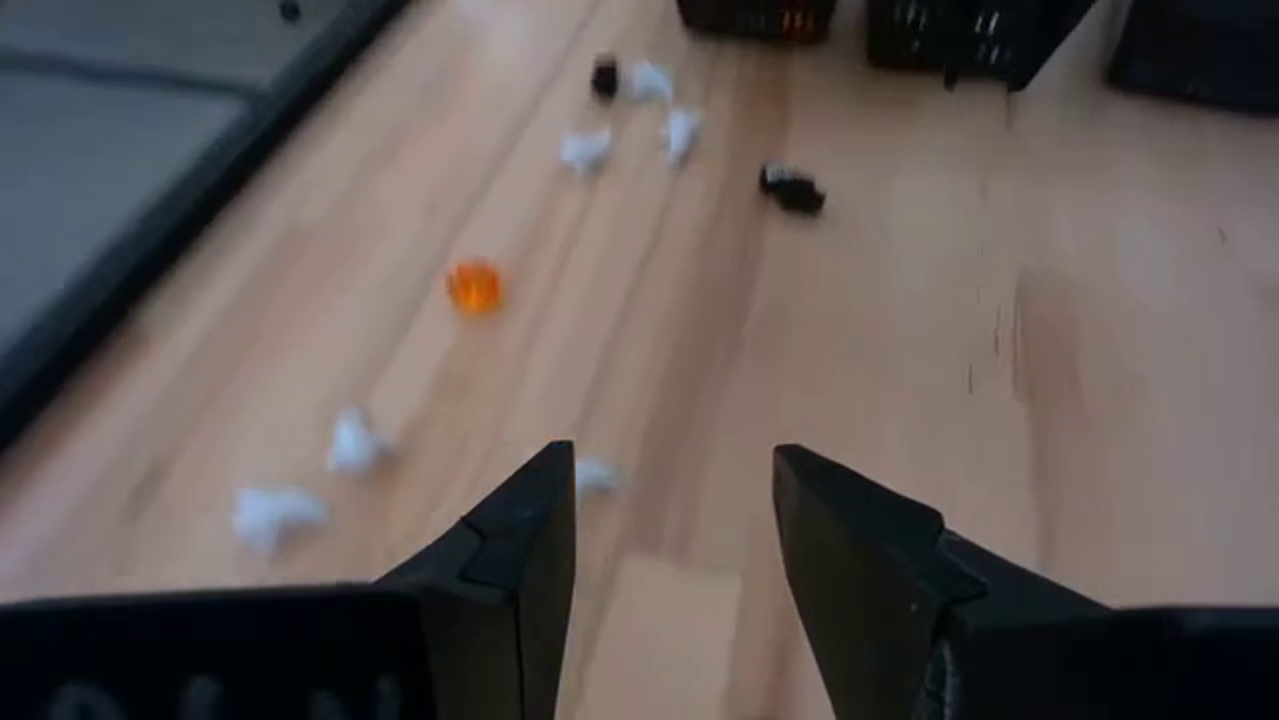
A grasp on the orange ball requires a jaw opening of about 1 inch.
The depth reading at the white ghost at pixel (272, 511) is 9 inches.
